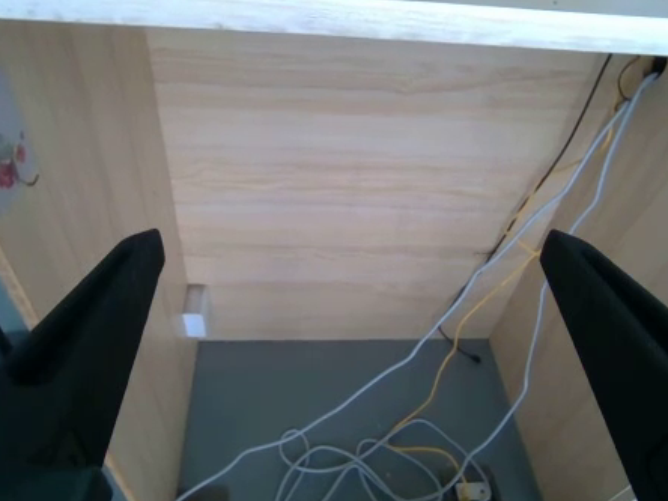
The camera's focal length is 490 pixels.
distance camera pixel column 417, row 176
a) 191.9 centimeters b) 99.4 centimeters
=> b
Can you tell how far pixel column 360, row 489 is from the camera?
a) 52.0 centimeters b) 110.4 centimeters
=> b
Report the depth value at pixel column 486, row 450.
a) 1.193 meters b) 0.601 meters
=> a
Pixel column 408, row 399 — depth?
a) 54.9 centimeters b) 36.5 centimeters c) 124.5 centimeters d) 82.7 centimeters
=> c
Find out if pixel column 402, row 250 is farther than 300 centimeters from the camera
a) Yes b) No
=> b
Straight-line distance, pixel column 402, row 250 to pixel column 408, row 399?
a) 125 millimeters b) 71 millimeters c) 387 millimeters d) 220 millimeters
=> c
